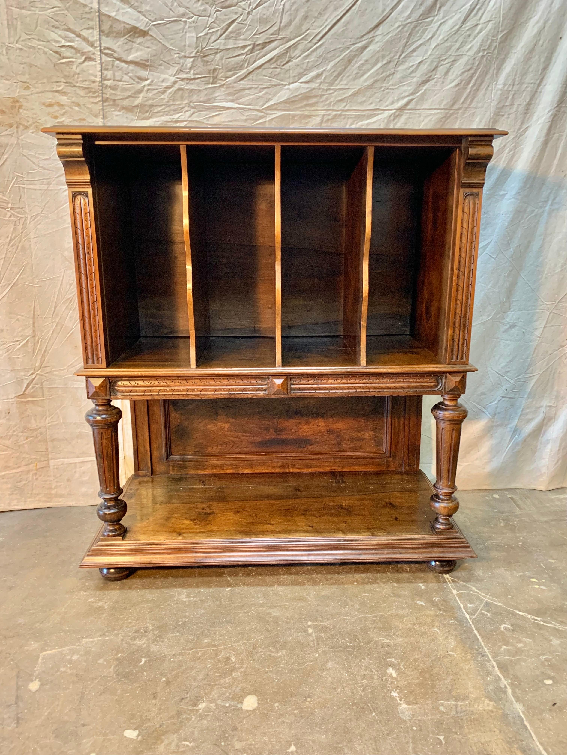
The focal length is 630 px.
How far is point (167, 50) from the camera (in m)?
1.922
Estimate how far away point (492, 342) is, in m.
2.167
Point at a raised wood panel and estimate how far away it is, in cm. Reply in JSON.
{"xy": [286, 435], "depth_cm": 214.0}
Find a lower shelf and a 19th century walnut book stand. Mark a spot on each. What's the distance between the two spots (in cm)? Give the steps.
Lower shelf: at (277, 520), depth ≈ 186.7 cm
19th century walnut book stand: at (274, 337), depth ≈ 200.6 cm
Offset across the image ≈ 54.7 cm
Depth offset = 200.6 − 186.7 = 13.9 cm
Straight-line distance = √(offset across the image² + depth offset²) = √(54.7² + 13.9²) = 56.4 cm
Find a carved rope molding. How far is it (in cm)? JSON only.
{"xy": [262, 385], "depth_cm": 169.3}
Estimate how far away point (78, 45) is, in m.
1.907
